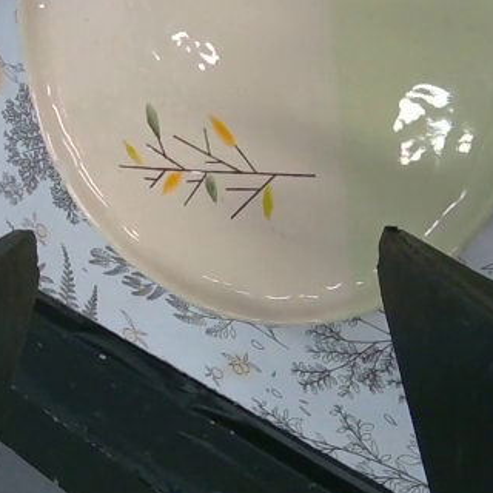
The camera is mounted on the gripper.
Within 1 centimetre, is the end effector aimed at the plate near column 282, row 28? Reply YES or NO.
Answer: NO.
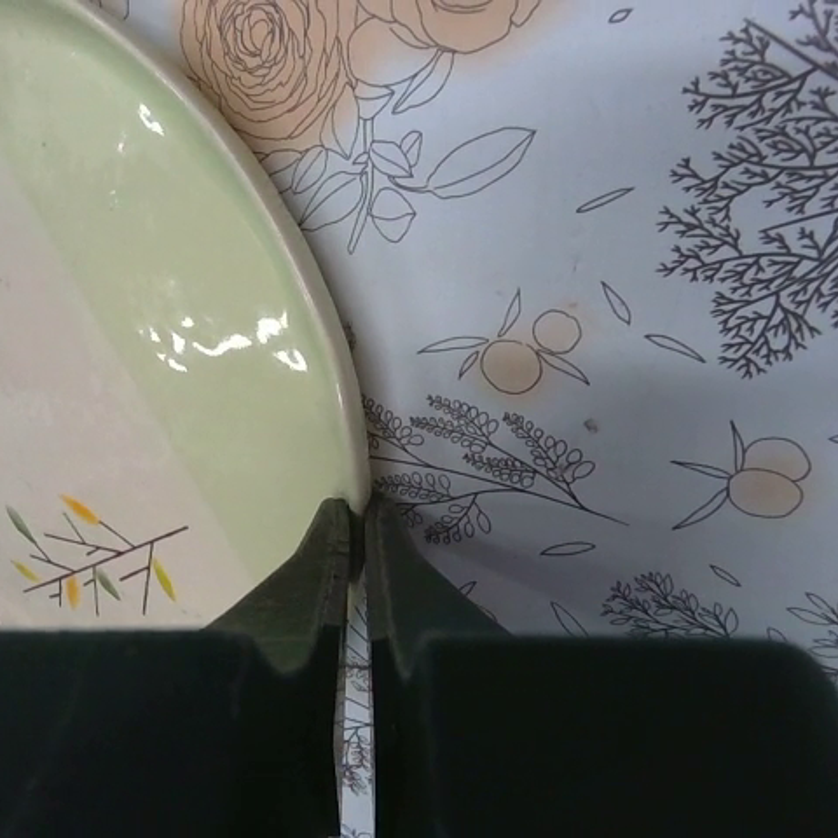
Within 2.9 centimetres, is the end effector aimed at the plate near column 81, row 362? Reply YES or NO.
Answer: NO.
